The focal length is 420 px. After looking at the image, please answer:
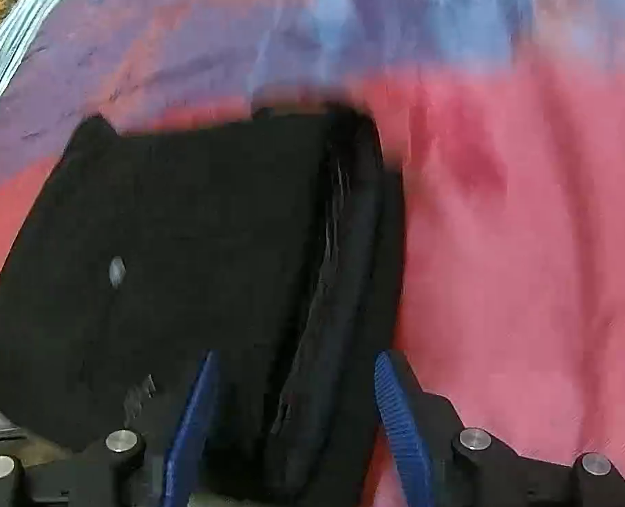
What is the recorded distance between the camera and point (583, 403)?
145 millimetres

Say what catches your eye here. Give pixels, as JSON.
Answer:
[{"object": "pants", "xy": [183, 259]}]

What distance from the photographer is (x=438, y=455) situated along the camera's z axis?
0.076 meters

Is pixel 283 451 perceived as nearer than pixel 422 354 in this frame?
Yes

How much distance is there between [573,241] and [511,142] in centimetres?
6.8

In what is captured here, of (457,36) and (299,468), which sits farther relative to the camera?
(457,36)

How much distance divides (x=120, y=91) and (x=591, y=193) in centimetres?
45.3

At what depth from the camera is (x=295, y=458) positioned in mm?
144

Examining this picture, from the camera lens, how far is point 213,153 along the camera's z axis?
21.0cm

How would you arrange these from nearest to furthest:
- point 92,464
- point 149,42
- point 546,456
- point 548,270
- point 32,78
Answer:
point 92,464
point 546,456
point 548,270
point 149,42
point 32,78

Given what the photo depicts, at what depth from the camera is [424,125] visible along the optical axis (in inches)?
9.45

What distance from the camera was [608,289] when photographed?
0.534 ft

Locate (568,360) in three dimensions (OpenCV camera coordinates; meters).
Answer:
(0.112, 0.047, 0.157)

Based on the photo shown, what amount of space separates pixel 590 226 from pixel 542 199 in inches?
1.18

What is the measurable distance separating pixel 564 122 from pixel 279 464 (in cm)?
22.8

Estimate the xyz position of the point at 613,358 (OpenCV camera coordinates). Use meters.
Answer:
(0.133, 0.046, 0.148)

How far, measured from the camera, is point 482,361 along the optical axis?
6.85 inches

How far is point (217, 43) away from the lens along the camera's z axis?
14.60 inches
